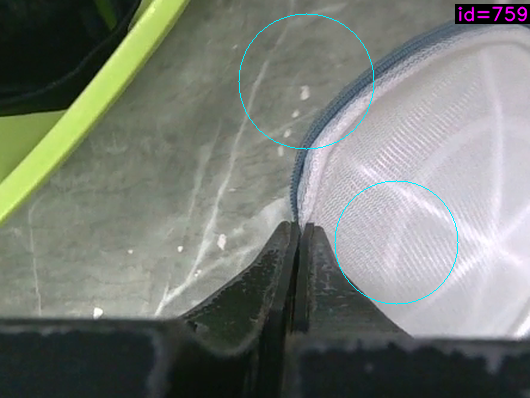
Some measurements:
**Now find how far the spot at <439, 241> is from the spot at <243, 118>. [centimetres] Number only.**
11.2

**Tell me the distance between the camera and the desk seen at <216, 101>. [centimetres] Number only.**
25.1

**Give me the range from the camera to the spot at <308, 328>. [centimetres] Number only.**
7.9

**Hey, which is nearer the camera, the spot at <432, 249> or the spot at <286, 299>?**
spot at <286, 299>

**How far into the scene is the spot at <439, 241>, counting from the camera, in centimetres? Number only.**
19.2

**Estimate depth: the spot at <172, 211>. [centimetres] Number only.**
25.4

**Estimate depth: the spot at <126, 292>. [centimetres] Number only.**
25.7

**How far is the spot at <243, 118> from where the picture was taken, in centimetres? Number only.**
25.2

